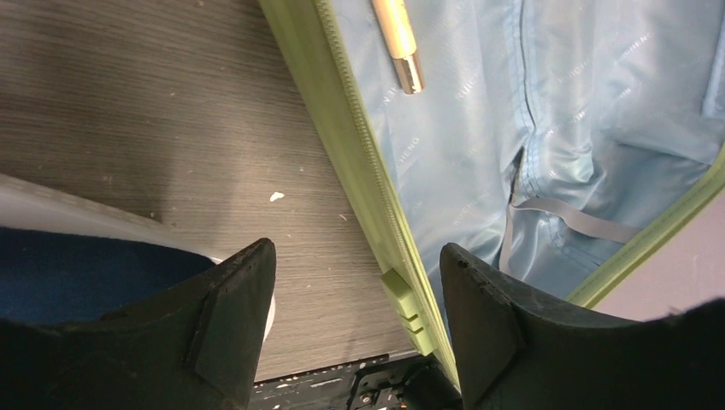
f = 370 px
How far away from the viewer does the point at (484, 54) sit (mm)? 304
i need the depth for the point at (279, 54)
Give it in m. 0.235
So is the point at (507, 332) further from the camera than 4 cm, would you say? Yes
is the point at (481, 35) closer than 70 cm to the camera Yes
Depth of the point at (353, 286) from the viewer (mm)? 360
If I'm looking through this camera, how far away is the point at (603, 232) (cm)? 39.7
